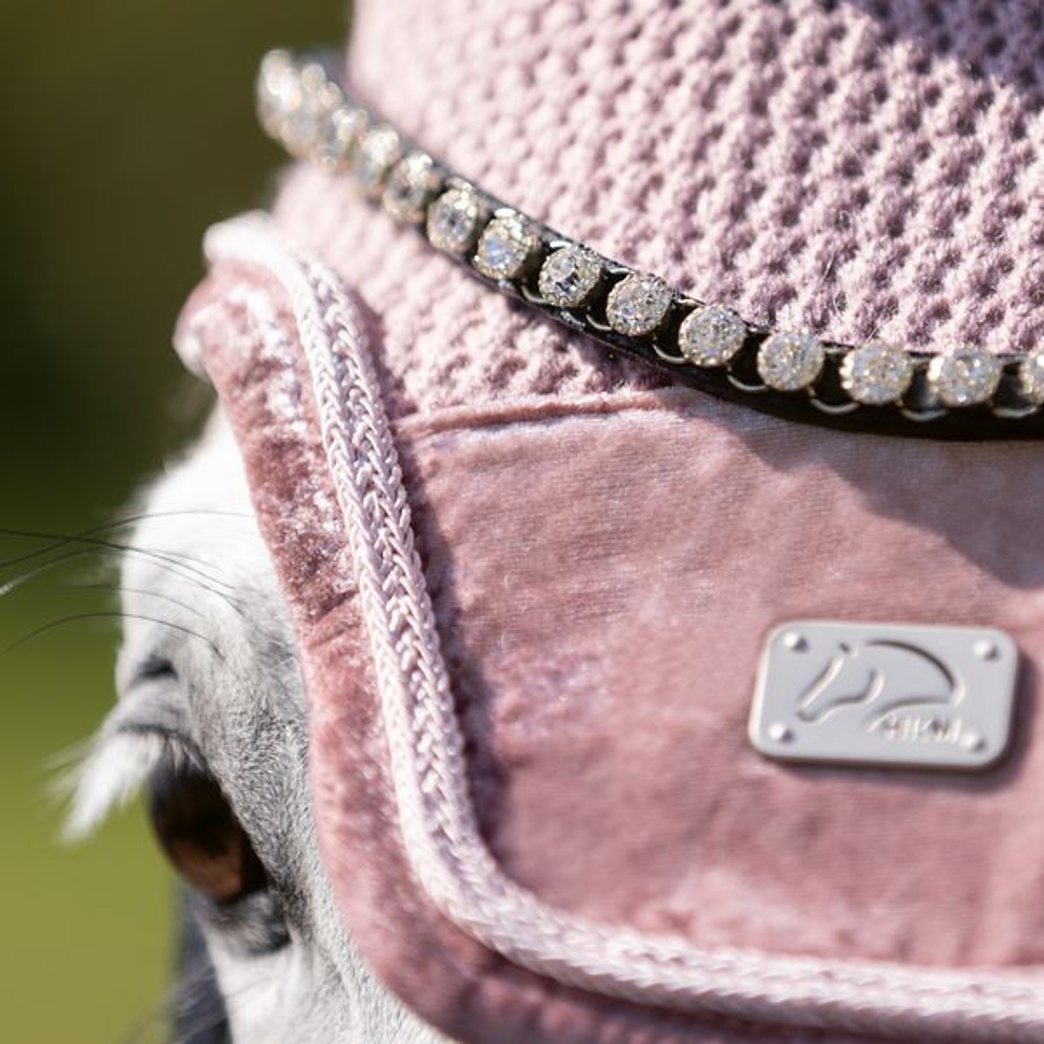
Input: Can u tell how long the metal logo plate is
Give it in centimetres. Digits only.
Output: 4.4
